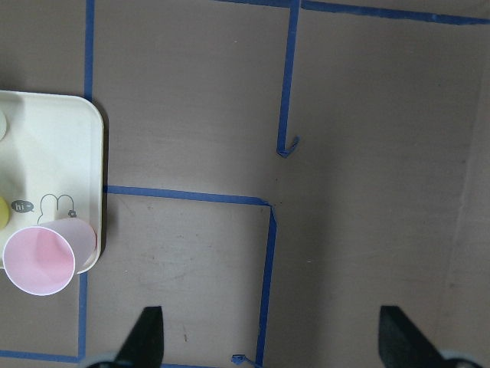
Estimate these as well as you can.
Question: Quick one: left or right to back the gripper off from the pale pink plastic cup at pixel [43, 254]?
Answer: right

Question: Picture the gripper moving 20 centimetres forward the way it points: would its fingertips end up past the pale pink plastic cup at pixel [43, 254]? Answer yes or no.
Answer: no

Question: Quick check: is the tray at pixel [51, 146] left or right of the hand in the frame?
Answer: left

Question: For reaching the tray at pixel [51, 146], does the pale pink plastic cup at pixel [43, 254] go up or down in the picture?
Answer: up

